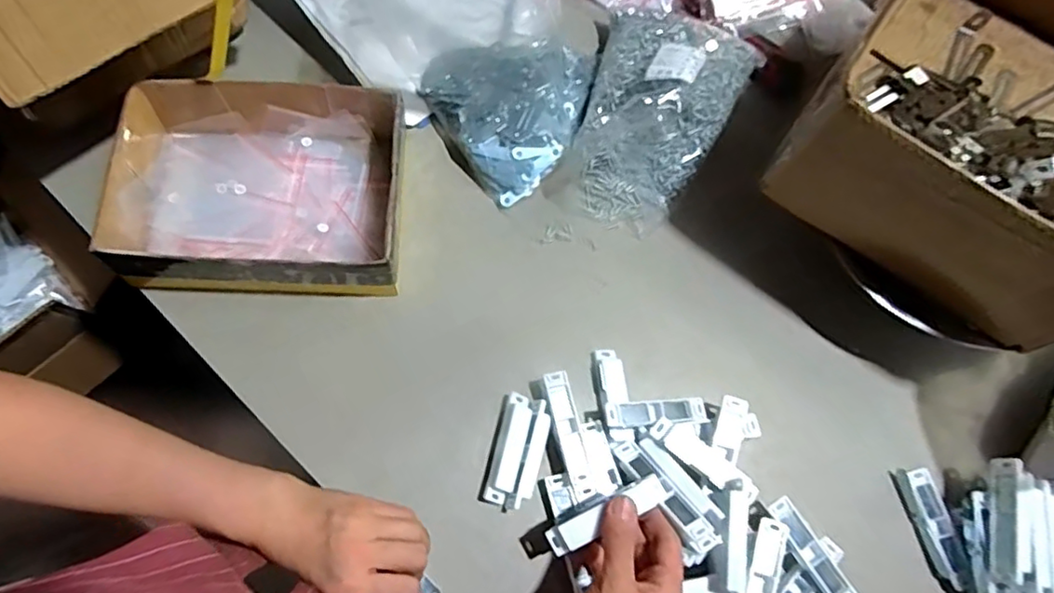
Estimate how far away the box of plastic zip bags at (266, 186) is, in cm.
58.0
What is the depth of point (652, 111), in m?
0.553
